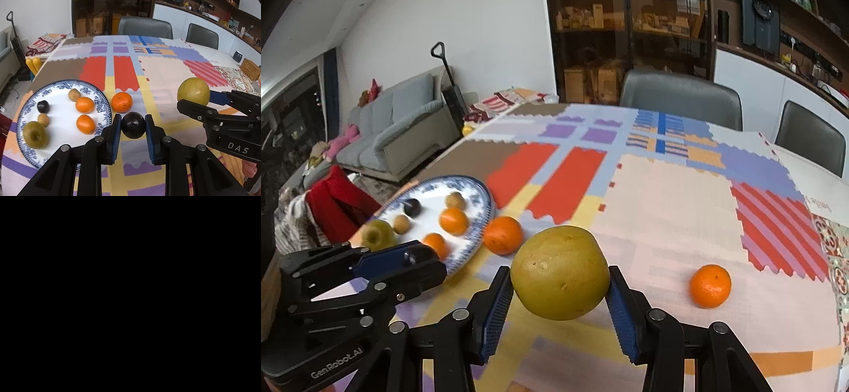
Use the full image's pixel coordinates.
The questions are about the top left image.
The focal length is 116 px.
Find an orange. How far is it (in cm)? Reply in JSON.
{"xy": [121, 102], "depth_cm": 20.6}
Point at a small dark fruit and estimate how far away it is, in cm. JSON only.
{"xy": [42, 106], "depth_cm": 17.8}
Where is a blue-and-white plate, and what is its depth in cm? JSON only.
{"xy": [59, 122], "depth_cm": 18.2}
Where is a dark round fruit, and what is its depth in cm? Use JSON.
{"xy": [133, 125], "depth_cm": 10.2}
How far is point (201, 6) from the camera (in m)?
1.154
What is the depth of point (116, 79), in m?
0.301
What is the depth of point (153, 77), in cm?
32.3
